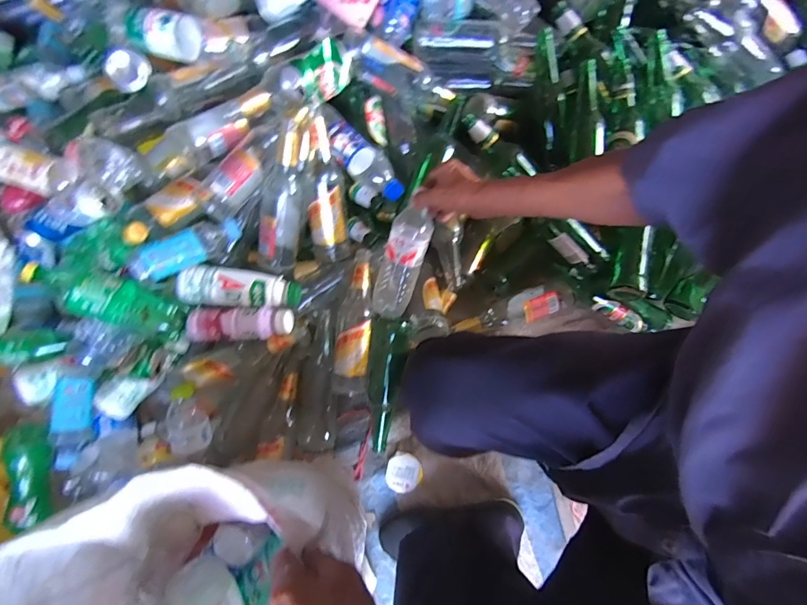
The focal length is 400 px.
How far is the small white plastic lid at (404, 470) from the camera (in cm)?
75.5
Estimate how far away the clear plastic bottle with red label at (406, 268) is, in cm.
69.6
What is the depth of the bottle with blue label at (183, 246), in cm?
67.0
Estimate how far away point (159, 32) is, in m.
0.624
